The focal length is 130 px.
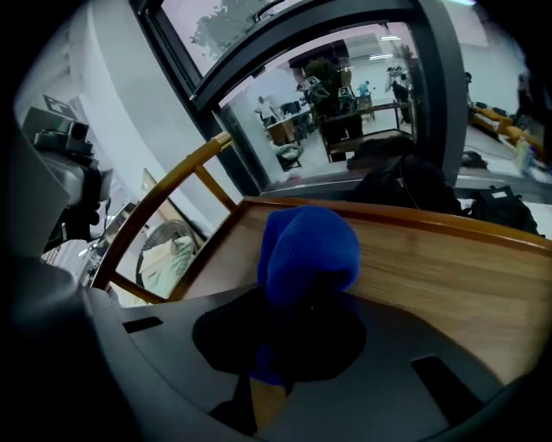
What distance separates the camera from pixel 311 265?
76mm

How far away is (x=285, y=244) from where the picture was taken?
3.42 inches

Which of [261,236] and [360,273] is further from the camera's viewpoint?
[261,236]

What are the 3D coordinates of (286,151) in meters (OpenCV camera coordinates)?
(0.051, -0.676, 1.193)

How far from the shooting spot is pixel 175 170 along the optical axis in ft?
0.539

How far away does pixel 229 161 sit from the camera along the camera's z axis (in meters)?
0.643

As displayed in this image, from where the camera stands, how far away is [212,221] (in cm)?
61.7

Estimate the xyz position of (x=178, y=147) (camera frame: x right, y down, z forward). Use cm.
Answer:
(-44.7, -31.7, 43.3)

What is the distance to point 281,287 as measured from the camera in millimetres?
81

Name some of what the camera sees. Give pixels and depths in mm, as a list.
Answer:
- bunched blue cloth (310, 247): 80 mm

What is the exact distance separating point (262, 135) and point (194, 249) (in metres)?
0.879

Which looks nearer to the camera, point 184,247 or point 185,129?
point 185,129

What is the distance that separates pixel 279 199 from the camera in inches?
7.56

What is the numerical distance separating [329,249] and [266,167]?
0.906m

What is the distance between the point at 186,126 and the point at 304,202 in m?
0.672

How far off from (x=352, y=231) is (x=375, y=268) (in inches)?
1.44

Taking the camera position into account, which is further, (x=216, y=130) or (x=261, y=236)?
(x=216, y=130)

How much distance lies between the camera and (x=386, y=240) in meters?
0.095
